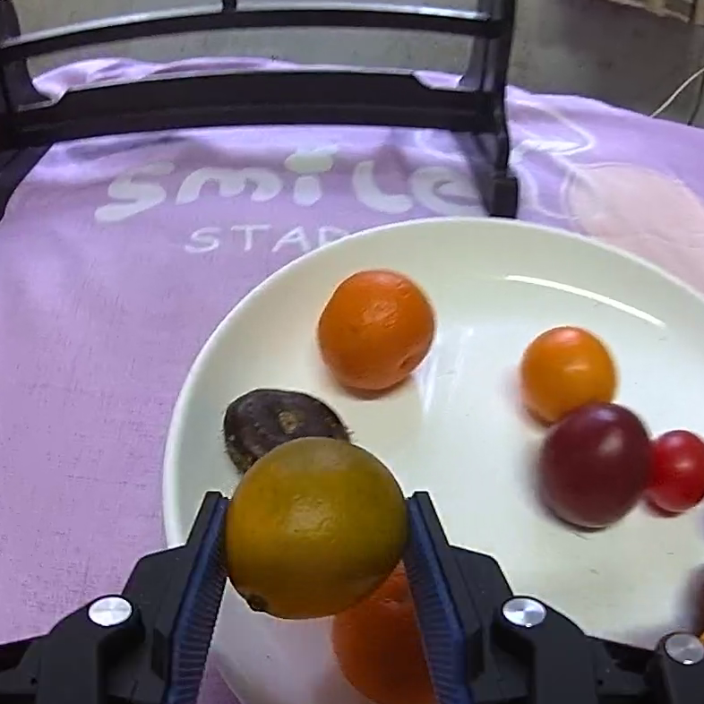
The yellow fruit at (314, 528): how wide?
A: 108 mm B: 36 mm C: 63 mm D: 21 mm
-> B: 36 mm
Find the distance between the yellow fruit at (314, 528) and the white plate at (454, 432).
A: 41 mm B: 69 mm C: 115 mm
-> C: 115 mm
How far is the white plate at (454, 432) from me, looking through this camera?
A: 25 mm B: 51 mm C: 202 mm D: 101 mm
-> C: 202 mm
